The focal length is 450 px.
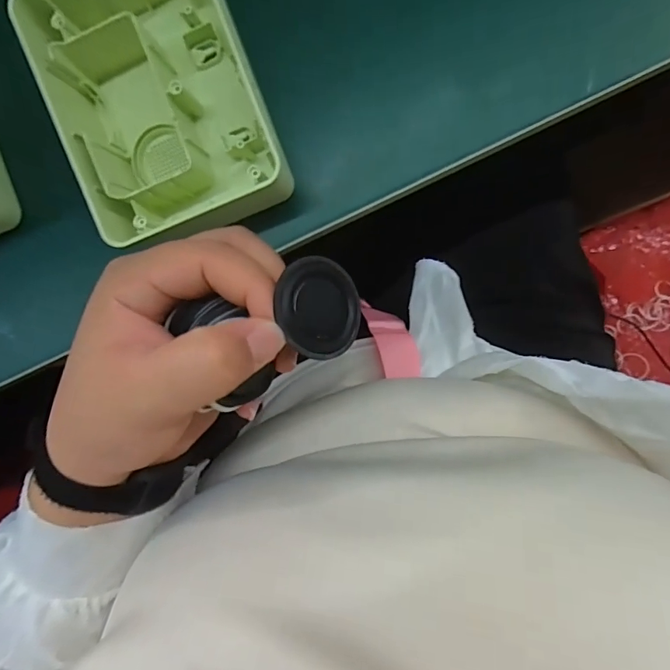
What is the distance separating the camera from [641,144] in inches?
22.45

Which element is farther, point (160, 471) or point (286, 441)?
point (286, 441)

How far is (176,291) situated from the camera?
0.549ft

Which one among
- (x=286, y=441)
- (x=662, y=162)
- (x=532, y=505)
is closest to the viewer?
(x=532, y=505)

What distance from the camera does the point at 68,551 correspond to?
20.9 cm

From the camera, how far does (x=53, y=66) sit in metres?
0.243

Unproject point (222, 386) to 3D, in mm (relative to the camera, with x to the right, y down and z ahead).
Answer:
(-39, 18, 153)

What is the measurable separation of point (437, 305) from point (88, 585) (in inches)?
11.11

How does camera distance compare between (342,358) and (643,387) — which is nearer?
(643,387)

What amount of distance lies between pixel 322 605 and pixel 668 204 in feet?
2.290

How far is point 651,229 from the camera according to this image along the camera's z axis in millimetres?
595

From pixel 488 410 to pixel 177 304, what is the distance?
0.185 m

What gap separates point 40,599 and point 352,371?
0.728ft

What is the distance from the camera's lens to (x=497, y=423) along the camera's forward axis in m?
0.251

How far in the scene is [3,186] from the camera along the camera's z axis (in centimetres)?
28.2

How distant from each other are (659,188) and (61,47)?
0.680 meters

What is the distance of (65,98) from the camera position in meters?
0.250

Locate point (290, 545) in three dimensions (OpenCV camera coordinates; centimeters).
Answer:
(-1.9, 9.1, 19.3)

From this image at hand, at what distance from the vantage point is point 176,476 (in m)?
0.222

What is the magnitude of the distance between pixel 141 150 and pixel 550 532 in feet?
0.985

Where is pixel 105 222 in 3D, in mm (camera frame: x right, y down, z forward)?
(-124, -61, 241)

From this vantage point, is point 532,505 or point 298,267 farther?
point 532,505

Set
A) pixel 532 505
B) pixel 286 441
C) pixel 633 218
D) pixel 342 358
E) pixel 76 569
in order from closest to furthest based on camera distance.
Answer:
pixel 532 505 → pixel 76 569 → pixel 286 441 → pixel 342 358 → pixel 633 218
